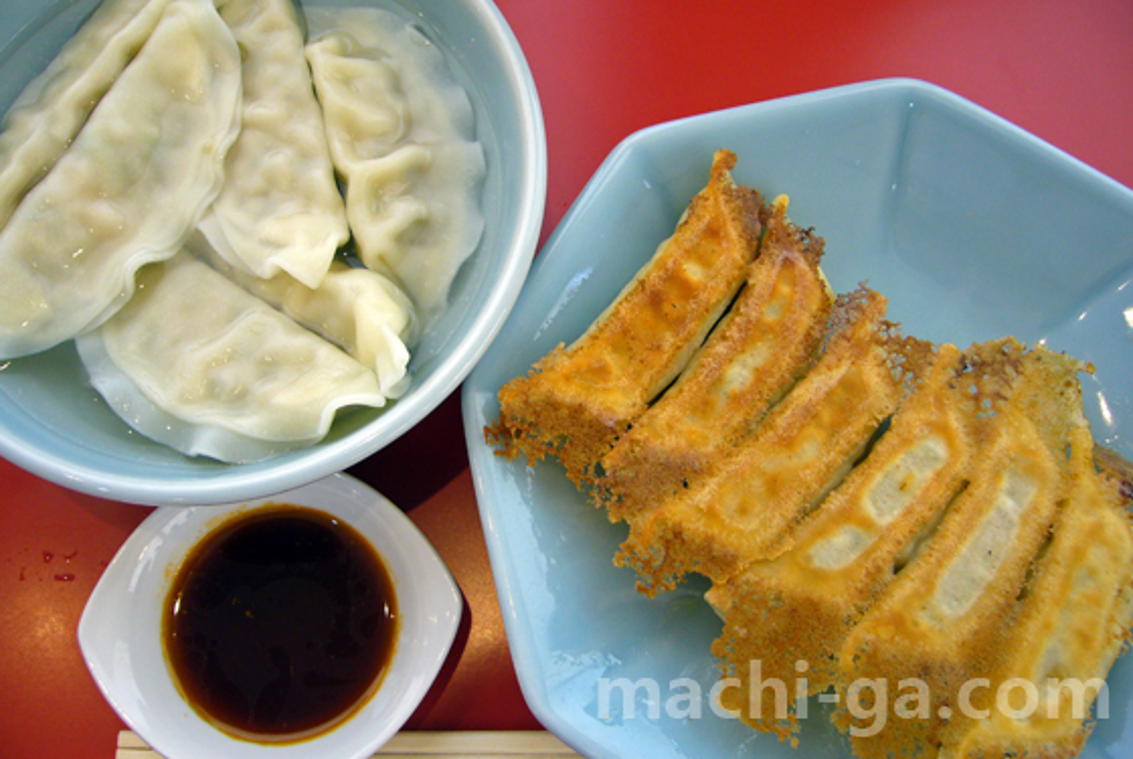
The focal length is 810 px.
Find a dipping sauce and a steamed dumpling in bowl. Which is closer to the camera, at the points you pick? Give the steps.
Dipping sauce: pixel (280, 624), depth ≈ 21.7 cm
Steamed dumpling in bowl: pixel (219, 369), depth ≈ 18.9 cm
Compare the depths: 18.9 < 21.7
Closer: steamed dumpling in bowl
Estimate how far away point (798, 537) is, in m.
0.185
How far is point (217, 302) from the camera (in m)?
0.194
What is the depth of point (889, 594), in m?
0.181
